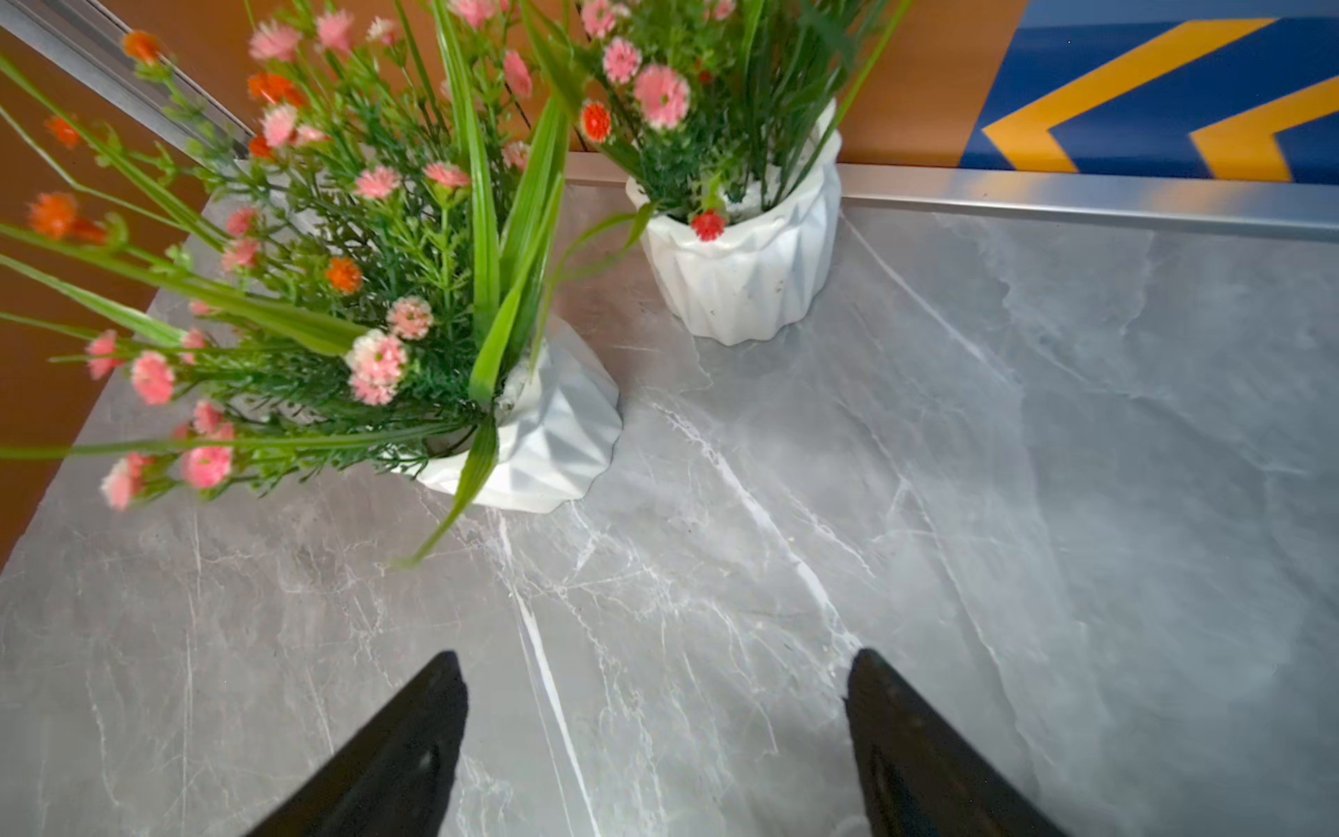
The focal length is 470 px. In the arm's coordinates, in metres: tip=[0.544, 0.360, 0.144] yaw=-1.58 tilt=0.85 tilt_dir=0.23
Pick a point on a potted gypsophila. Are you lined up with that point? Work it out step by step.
Potted gypsophila: at (383, 353)
Going straight down, the gripper lands at: (729, 632)
Gap right in the picture ≈ -0.056 m
Gap up in the picture ≈ 0.060 m
Picture right, in the arm's axes = (cos(yaw), sin(yaw)) = (cos(-1.58), sin(-1.58)) = (-0.009, -1.000)
Picture up, in the arm's axes = (-sin(yaw), cos(yaw)) = (1.000, -0.009)
Move = gap right × picture right + gap up × picture up = -0.056 × (-0.009, -1.000) + 0.060 × (1.000, -0.009) = (0.061, 0.055) m
New position = tip + move = (0.544, 0.360) + (0.061, 0.055) = (0.605, 0.415) m
Length of the move = √(0.061² + 0.055²) = 0.082 m
Lined up (within 0.02 m)? 0.082 ≥ 0.02, so no
